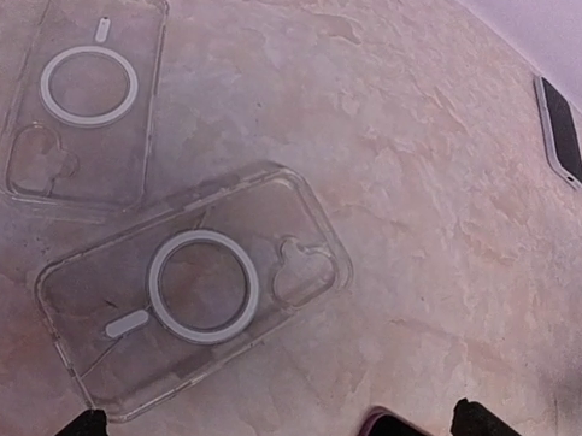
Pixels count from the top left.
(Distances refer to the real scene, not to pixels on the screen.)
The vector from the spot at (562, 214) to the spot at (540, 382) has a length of 18.9 cm.
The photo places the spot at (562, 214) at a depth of 39.3 cm.
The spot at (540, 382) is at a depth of 29.4 cm.
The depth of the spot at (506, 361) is 28.1 cm.
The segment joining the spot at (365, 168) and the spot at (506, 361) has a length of 18.1 cm.
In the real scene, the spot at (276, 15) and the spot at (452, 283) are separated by 23.0 cm, point to point.
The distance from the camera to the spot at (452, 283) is 27.8 cm.
